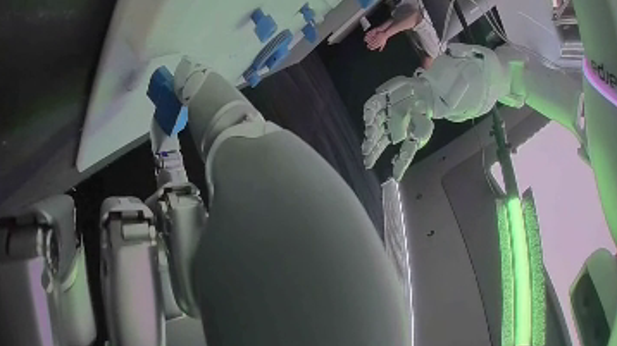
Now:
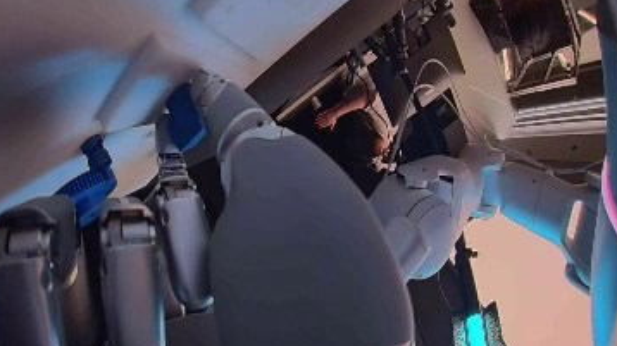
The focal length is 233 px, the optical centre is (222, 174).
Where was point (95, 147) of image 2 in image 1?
[304, 11]
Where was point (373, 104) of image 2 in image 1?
[421, 23]
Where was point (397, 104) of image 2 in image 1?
[444, 21]
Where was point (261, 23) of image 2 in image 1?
out of view
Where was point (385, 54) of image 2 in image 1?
out of view
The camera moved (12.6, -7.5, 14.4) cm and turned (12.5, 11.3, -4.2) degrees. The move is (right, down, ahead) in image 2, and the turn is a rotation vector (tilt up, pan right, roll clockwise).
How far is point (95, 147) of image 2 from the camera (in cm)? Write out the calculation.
Same point in image 1: (304, 11)
Lens distortion: too large to triangulate
Depth by eye: about 12.5 cm
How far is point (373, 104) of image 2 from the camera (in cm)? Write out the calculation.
Same point in image 1: (421, 23)
Lens distortion: too large to triangulate
Depth by eye: about 151.0 cm
